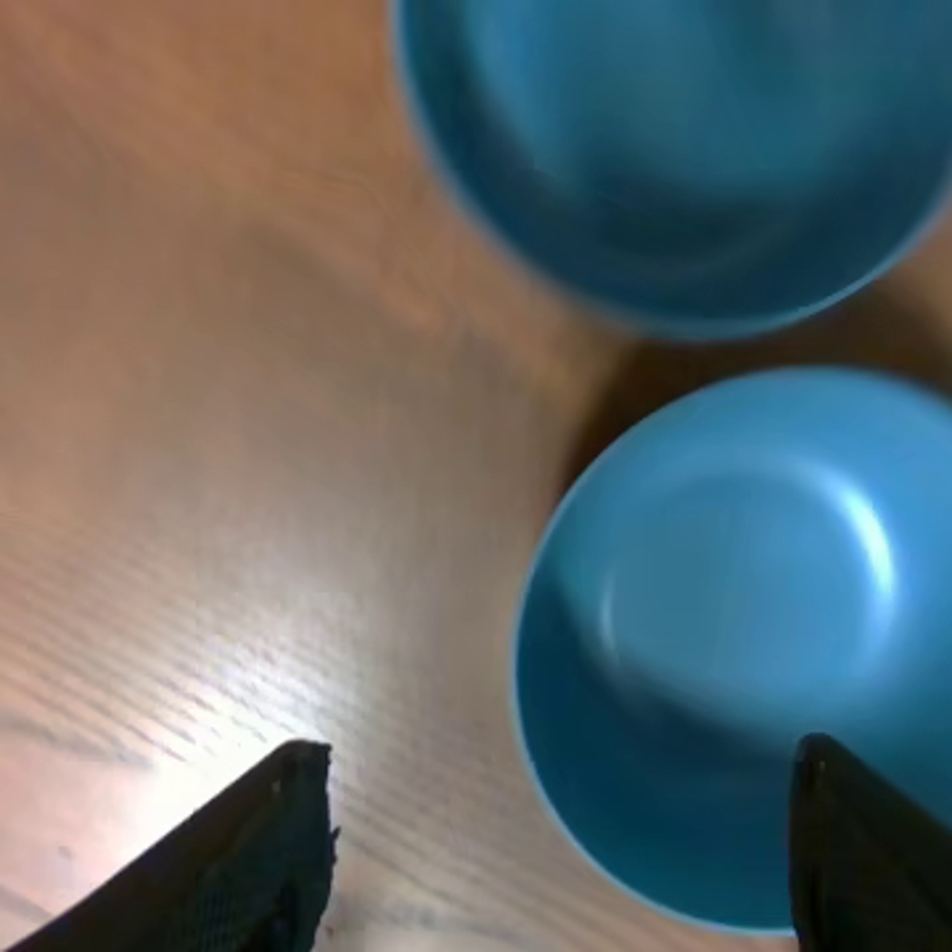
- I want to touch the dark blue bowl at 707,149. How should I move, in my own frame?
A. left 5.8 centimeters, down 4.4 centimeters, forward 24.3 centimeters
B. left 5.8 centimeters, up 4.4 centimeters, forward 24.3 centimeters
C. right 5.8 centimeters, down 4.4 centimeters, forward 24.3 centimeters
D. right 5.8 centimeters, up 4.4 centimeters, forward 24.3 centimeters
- D
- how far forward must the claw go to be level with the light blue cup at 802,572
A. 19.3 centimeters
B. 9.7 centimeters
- A
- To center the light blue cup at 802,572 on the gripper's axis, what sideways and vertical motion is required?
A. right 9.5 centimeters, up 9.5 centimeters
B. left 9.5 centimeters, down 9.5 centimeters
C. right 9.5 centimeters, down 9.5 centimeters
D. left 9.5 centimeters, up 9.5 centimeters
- C
